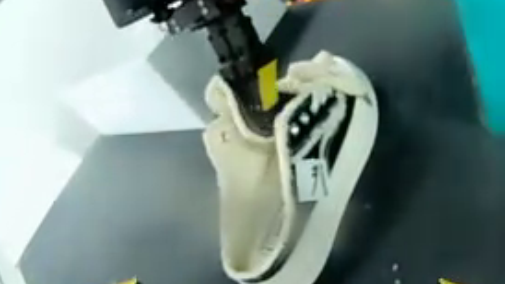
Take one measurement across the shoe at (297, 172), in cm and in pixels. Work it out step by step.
Real size ≈ 16.8 cm
Edge pixels: (284, 78), (313, 281)
Size in pixels = √((313 - 284)² + (281 - 78)²) = 205 px
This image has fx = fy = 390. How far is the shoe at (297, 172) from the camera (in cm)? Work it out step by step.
Distance = focal length · real size / size in pixels = 390 · 16.8 / 205 = 32.0 cm
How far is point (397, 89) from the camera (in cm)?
40.7
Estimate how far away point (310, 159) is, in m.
0.307
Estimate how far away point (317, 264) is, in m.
0.291
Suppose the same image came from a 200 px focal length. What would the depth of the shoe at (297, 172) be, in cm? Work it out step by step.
Distance = focal length · real size / size in pixels = 200 · 16.8 / 205 = 16.4 cm
